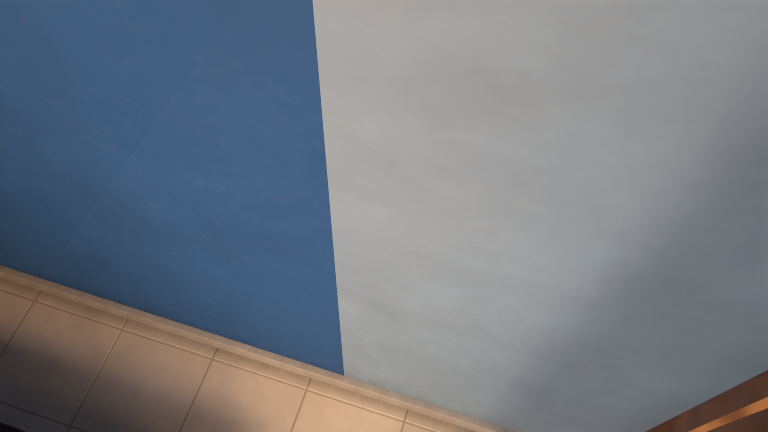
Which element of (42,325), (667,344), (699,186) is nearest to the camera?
(699,186)

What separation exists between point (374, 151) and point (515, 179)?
0.201 m

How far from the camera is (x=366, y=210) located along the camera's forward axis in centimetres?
106.6

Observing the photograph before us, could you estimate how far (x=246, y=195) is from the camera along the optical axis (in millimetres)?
1155

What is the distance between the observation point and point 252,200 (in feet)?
3.822

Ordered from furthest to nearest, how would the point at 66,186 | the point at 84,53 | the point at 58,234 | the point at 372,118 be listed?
the point at 58,234 > the point at 66,186 > the point at 84,53 > the point at 372,118

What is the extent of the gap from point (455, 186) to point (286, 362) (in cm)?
129.4

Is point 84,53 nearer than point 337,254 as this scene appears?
Yes

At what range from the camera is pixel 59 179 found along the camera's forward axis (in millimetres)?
1361

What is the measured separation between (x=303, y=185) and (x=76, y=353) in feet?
4.800

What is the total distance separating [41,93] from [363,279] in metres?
0.672

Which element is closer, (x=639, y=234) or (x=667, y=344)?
(x=639, y=234)

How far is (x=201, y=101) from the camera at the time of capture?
0.939 m

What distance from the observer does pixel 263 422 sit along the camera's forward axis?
2028 millimetres

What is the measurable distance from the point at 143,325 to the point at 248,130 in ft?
4.711

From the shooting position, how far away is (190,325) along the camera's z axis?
6.820ft

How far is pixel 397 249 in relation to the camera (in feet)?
3.788

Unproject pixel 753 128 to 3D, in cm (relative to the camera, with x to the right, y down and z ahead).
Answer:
(38.2, -9.0, 66.5)

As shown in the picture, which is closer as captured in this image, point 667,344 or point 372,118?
point 372,118

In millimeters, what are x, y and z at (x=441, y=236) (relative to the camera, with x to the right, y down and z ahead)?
(95, 34, 1064)

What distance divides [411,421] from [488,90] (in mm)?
1530

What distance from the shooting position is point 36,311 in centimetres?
218.1

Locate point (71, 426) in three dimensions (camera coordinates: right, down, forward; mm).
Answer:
(-973, 656, 2004)
